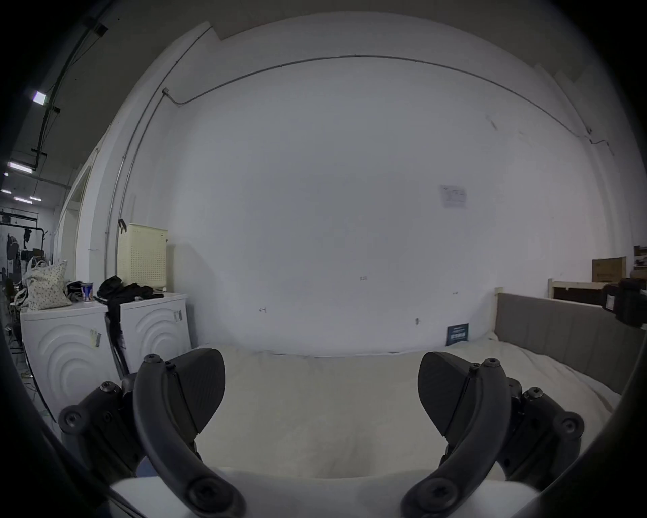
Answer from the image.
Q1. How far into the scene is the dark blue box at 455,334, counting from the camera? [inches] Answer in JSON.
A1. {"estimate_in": 39.8}

